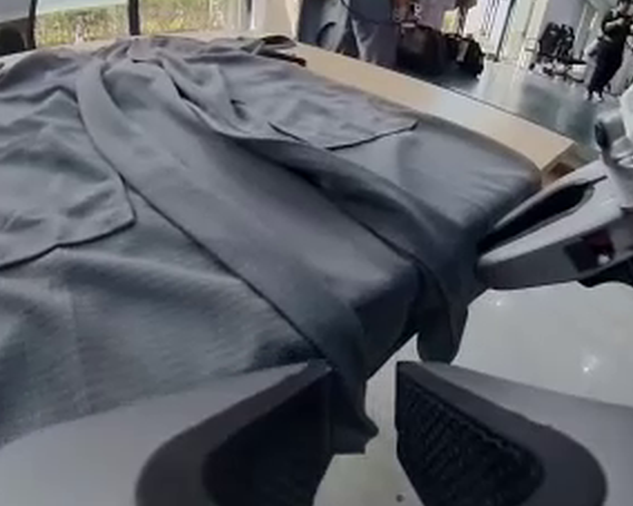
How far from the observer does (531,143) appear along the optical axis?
388 millimetres

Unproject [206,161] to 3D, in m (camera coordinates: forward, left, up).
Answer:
(0.248, 0.086, 0.068)

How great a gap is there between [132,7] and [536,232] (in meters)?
2.77

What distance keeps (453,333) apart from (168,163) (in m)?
0.23

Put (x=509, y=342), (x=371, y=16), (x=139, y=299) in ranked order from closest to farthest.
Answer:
1. (x=139, y=299)
2. (x=509, y=342)
3. (x=371, y=16)

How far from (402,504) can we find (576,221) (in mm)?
887

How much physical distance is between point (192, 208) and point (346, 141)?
16.6cm

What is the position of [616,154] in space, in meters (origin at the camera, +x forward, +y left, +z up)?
(0.140, -0.167, 0.050)

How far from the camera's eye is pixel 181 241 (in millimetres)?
182

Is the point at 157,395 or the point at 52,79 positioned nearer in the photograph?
the point at 157,395

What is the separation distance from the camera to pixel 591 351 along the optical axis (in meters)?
1.06

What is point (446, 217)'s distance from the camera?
8.42 inches

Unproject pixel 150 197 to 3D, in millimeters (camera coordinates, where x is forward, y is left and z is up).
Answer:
(203, 106, 33)

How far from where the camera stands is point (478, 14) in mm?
3847

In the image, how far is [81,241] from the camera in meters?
0.17

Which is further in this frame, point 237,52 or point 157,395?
point 237,52

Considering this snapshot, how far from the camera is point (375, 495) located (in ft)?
2.51

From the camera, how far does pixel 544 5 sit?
436.3cm

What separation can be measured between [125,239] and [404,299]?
159 millimetres

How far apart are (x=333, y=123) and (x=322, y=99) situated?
0.09 meters

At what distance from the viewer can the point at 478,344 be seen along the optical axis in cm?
110.6

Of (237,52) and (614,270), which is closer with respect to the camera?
(614,270)

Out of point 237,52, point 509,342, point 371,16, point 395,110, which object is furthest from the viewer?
point 371,16
